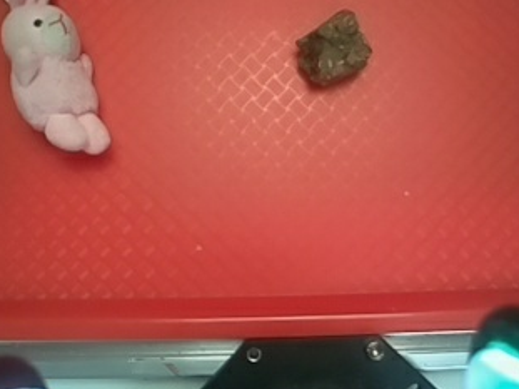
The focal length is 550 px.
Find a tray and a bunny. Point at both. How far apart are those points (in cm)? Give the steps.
Tray: pixel (267, 256), depth ≈ 28.5 cm
Bunny: pixel (50, 75), depth ≈ 26.5 cm
Difference across the image ≈ 13.8 cm
Depth difference = 28.5 − 26.5 = 2.0 cm
Total distance = √(difference across the image² + depth difference²) = √(13.8² + 2.0²) = 13.9 cm
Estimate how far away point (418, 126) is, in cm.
29.0
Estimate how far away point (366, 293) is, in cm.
28.4
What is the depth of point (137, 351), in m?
0.279
